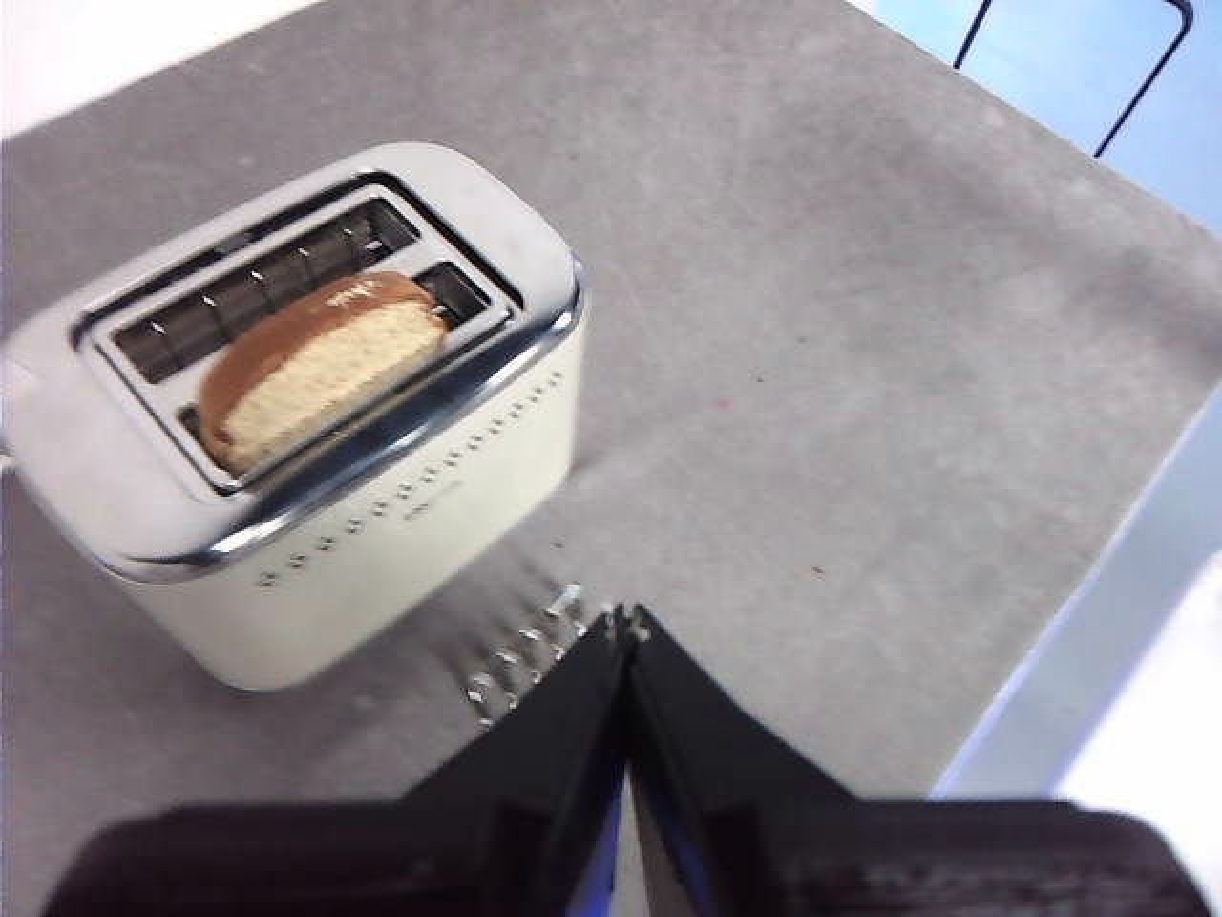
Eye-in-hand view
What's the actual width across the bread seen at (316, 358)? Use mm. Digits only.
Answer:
49
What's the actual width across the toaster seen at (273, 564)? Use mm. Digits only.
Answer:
249
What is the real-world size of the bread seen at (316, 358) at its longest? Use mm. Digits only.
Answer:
106
